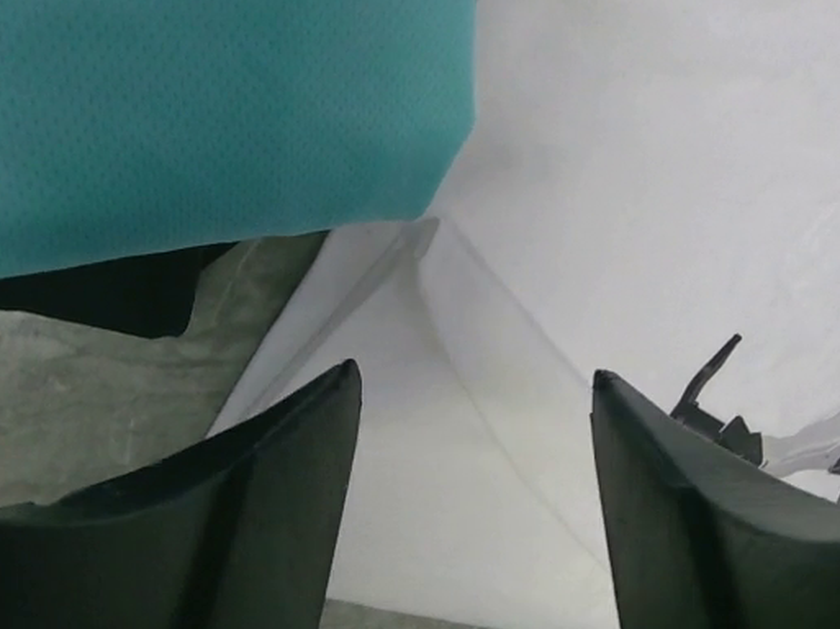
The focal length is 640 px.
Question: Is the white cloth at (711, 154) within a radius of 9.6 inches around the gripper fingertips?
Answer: Yes.

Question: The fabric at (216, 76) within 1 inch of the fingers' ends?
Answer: No.

